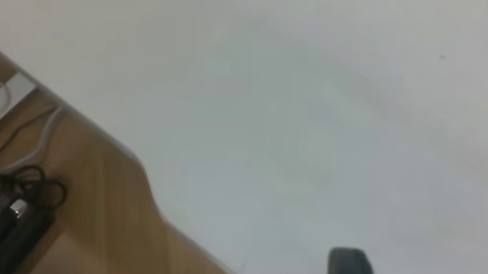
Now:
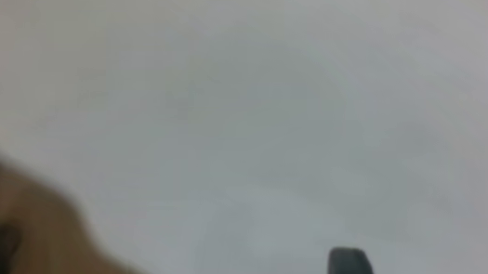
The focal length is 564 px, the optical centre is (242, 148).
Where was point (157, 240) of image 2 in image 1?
[219, 217]
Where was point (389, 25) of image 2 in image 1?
[486, 47]
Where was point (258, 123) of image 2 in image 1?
[336, 122]
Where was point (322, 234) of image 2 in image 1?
[382, 244]
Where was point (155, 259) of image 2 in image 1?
[214, 236]
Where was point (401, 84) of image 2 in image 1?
out of view
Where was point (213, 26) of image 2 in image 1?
[307, 19]
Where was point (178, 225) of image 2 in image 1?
[241, 207]
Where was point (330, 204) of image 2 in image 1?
[395, 216]
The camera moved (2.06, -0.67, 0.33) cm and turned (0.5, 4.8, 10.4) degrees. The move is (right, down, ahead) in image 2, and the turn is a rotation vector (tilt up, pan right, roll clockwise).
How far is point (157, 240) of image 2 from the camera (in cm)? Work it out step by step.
Match in image 1: (219, 217)
Lens distortion: small
Without the rotation = (219, 217) rotated by (-0.5, -4.8, -10.4) degrees = (185, 230)
Shift in x = 185 - 157 = 28 px
Pixels from centre = 185 - 242 = -57 px
Depth = (focal length · move right - pixels from centre · move ahead) / shift = (564 · 2.06 - (-57) · 0.33) / 28 = (1161.84 - (-18.81)) / 28 = 1180.65 / 28 = 42.2 cm
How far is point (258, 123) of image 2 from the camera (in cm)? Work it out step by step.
Match in image 1: (336, 122)
Lens distortion: small
Without the rotation = (336, 122) rotated by (-0.5, -4.8, -10.4) degrees = (283, 115)
Shift in x = 283 - 258 = 25 px
Pixels from centre = 283 - 242 = 41 px
Depth = (focal length · move right - pixels from centre · move ahead) / shift = (564 · 2.06 - 41 · 0.33) / 25 = (1161.84 - 13.53) / 25 = 1148.31 / 25 = 45.9 cm
